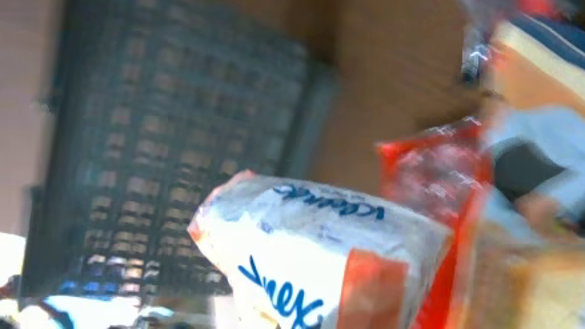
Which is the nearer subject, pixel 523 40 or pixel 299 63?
pixel 523 40

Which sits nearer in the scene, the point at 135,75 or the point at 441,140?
the point at 441,140

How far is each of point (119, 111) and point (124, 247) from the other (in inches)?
6.29

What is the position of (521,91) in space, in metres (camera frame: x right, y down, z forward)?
(0.094, -0.030, 0.171)

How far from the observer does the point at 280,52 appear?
1.616ft

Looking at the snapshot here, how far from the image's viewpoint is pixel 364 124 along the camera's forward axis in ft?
1.384

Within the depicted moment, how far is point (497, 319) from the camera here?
0.597 ft

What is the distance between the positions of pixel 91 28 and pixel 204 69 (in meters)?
0.107

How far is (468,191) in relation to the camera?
0.210m

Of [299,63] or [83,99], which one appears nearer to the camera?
[83,99]

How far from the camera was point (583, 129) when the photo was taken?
149 millimetres

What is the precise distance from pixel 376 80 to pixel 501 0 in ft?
0.609

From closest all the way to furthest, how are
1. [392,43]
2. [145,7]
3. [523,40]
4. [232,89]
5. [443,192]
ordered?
[523,40] < [443,192] < [392,43] < [145,7] < [232,89]

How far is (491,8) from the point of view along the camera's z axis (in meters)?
0.242

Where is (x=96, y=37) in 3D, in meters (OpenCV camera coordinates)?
(-0.179, -0.116, 0.422)

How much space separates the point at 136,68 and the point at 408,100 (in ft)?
0.886

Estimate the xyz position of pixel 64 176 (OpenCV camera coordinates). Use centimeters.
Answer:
(-22.9, 1.3, 46.1)

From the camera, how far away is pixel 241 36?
0.472m

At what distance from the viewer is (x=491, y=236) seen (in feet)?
0.596

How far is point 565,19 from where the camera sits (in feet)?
0.694

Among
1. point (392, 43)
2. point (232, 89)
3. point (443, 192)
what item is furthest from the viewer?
point (232, 89)

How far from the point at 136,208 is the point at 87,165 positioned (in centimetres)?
6.9

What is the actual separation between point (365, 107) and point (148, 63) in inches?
8.69
